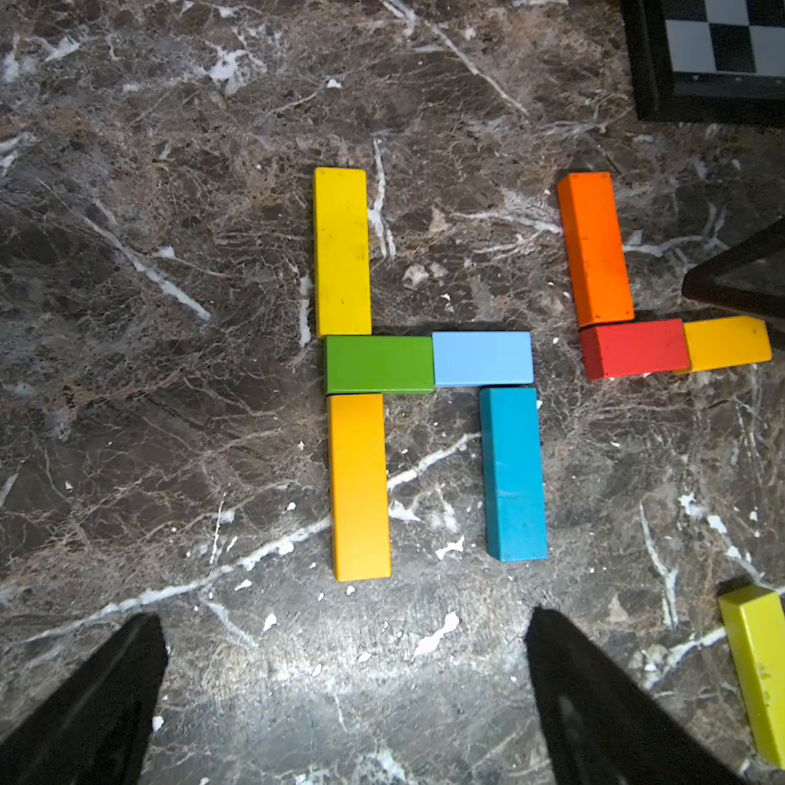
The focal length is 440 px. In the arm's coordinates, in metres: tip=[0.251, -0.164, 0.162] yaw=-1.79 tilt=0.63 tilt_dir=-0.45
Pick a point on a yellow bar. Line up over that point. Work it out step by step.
Yellow bar: at (784, 731)
Going straight down, the gripper lands at: (294, 521)
Offset right in the image ~ 0.283 m
Offset up in the image ~ -0.117 m
Image right, in the arm's axes = (cos(yaw), sin(yaw)) = (cos(-1.79), sin(-1.79)) = (-0.217, -0.976)
Image up, in the arm's axes = (-sin(yaw), cos(yaw)) = (0.976, -0.217)
Move = offset right * image right + offset up * image up = 0.283 * (-0.217, -0.976) + (-0.117) * (0.976, -0.217) = (-0.176, -0.251) m
Target = tip + move = (0.251, -0.164) + (-0.176, -0.251) = (0.075, -0.415) m
Length of the move = sqrt((-0.176)**2 + (-0.251)**2) = 0.307 m
Lined up already (within 0.02 m)? 0.307 >= 0.02, so no
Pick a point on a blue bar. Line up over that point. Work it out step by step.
Blue bar: at (509, 404)
Going straight down, the gripper lands at: (294, 521)
Offset right in the image ~ 0.120 m
Offset up in the image ~ 0.060 m
Image right, in the arm's axes = (cos(yaw), sin(yaw)) = (cos(-1.79), sin(-1.79)) = (-0.217, -0.976)
Image up, in the arm's axes = (-sin(yaw), cos(yaw)) = (0.976, -0.217)
Move = offset right * image right + offset up * image up = 0.120 * (-0.217, -0.976) + 0.060 * (0.976, -0.217) = (0.033, -0.130) m
Target = tip + move = (0.251, -0.164) + (0.033, -0.130) = (0.284, -0.294) m
Length of the move = sqrt(0.033**2 + (-0.130)**2) = 0.134 m
Lined up already (within 0.02 m)? 0.134 >= 0.02, so no
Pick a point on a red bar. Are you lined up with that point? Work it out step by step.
Red bar: at (635, 347)
Going straight down, the gripper lands at: (294, 521)
Offset right in the image ~ 0.204 m
Offset up in the image ~ 0.093 m
Image right, in the arm's axes = (cos(yaw), sin(yaw)) = (cos(-1.79), sin(-1.79)) = (-0.217, -0.976)
Image up, in the arm's axes = (-sin(yaw), cos(yaw)) = (0.976, -0.217)
Move = offset right * image right + offset up * image up = 0.204 * (-0.217, -0.976) + 0.093 * (0.976, -0.217) = (0.047, -0.219) m
Target = tip + move = (0.251, -0.164) + (0.047, -0.219) = (0.298, -0.383) m
Length of the move = sqrt(0.047**2 + (-0.219)**2) = 0.224 m
Lined up (within 0.02 m)? 0.224 >= 0.02, so no
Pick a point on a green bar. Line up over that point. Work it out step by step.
Green bar: at (369, 364)
Going straight down, the gripper lands at: (294, 521)
Offset right in the image ~ 0.039 m
Offset up in the image ~ 0.079 m
Image right, in the arm's axes = (cos(yaw), sin(yaw)) = (cos(-1.79), sin(-1.79)) = (-0.217, -0.976)
Image up, in the arm's axes = (-sin(yaw), cos(yaw)) = (0.976, -0.217)
Move = offset right * image right + offset up * image up = 0.039 * (-0.217, -0.976) + 0.079 * (0.976, -0.217) = (0.069, -0.055) m
Target = tip + move = (0.251, -0.164) + (0.069, -0.055) = (0.320, -0.219) m
Length of the move = sqrt(0.069**2 + (-0.055)**2) = 0.088 m
Lined up already (within 0.02 m)? 0.088 >= 0.02, so no
